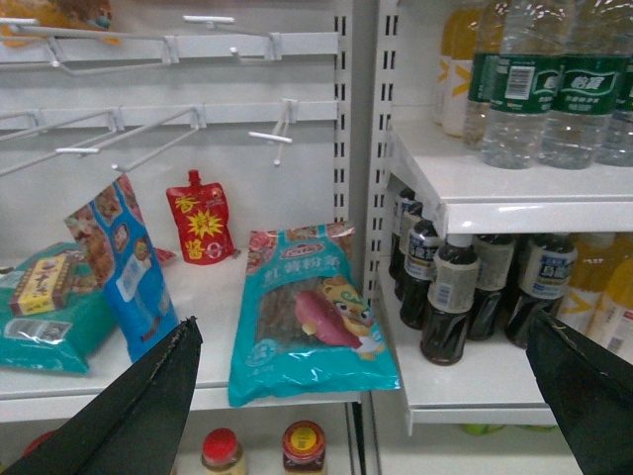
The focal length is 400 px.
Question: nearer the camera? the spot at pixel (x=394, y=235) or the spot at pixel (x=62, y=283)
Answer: the spot at pixel (x=62, y=283)

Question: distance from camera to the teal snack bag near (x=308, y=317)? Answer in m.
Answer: 0.534 m

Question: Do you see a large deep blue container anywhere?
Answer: nope

